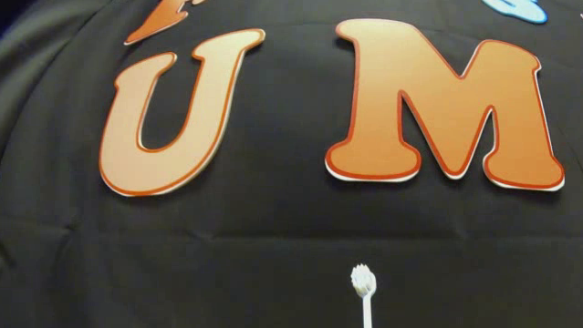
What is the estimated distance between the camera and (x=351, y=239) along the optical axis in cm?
35.0

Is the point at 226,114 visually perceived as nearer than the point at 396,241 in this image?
No

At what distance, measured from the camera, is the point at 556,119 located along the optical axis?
0.370 metres

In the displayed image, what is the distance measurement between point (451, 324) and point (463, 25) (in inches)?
24.40

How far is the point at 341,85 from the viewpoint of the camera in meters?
0.408

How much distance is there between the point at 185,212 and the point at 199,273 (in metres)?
0.096

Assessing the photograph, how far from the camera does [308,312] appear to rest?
332 mm

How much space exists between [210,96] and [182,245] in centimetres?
24.8

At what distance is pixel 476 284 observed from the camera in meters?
0.313

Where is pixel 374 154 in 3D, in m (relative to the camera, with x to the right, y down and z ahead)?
(0.106, -0.016, 0.369)

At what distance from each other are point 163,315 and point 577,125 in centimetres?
84.4

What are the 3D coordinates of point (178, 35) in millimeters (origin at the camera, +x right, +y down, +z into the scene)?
(-239, -303, 505)

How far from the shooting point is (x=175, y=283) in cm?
36.5

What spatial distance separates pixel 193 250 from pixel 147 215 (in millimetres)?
100

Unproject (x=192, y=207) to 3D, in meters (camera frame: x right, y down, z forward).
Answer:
(-0.139, 0.061, 0.388)

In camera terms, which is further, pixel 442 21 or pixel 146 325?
pixel 442 21

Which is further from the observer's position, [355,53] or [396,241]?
[355,53]

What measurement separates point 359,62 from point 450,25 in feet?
0.792

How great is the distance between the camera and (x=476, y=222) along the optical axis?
0.335 meters

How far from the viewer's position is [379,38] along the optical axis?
0.425 meters

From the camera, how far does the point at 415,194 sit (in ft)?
1.162
